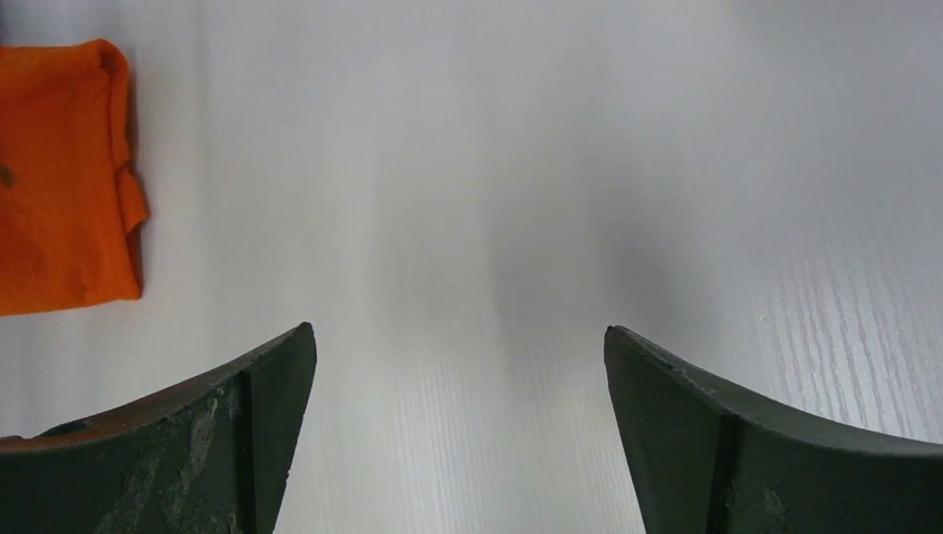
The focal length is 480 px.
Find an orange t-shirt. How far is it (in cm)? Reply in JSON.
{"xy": [61, 177], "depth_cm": 37.8}
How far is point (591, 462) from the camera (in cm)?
21.9
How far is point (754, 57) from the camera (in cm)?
20.0
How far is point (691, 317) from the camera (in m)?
0.20
